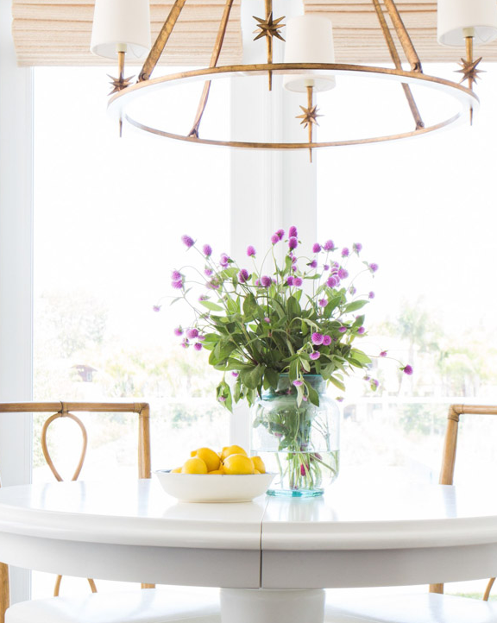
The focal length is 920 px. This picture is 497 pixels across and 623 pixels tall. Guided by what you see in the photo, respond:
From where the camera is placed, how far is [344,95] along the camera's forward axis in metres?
3.14

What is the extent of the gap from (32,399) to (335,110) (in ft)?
4.68

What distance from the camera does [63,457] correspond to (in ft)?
10.3

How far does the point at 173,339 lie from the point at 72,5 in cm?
116

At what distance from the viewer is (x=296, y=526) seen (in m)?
1.34

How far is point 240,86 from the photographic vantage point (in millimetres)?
3105

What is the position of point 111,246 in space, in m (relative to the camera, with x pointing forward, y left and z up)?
(3.17, 0.47, 0.23)

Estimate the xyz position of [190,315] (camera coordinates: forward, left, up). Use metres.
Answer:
(3.19, 0.20, -0.01)

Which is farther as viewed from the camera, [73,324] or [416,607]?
[73,324]

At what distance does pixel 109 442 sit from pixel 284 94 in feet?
4.35

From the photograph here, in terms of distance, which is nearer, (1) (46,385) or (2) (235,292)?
(2) (235,292)

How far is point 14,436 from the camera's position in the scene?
312 centimetres

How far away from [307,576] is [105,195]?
2.09m

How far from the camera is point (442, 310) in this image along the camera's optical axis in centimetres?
313

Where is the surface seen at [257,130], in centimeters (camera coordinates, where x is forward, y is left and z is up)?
(309, -3, 61)

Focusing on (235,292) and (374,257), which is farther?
(374,257)

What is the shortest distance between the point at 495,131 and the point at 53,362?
171cm

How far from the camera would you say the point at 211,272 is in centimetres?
179

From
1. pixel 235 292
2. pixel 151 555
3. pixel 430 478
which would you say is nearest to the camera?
pixel 151 555

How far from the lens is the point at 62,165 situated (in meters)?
3.18

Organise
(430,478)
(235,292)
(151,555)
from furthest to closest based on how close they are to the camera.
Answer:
(430,478) → (235,292) → (151,555)

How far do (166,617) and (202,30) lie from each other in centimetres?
188

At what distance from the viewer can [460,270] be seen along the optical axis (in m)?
3.13
